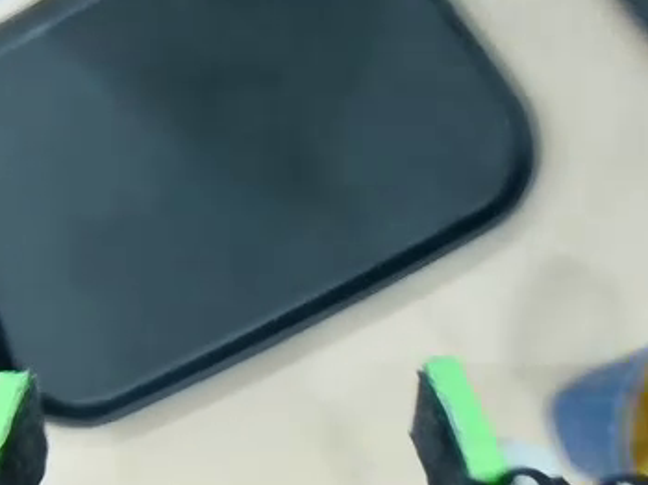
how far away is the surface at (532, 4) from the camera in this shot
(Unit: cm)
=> 40.0
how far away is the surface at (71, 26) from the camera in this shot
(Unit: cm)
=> 39.6
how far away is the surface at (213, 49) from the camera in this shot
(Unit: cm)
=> 39.1
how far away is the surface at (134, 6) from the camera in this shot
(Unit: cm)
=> 39.8
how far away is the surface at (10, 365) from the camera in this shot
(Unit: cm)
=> 34.6
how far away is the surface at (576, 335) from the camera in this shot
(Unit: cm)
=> 35.6
